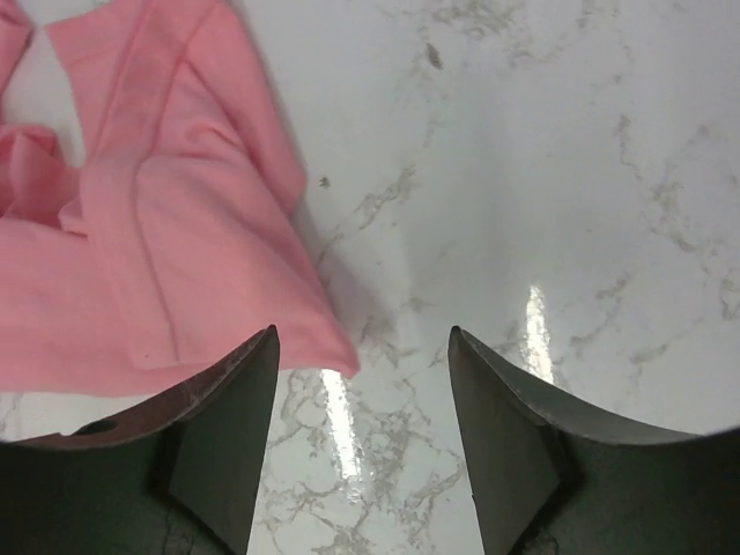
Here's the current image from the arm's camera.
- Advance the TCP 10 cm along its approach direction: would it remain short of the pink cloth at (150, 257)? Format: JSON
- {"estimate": false}
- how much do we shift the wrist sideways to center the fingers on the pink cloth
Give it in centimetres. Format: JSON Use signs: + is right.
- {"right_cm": -10}
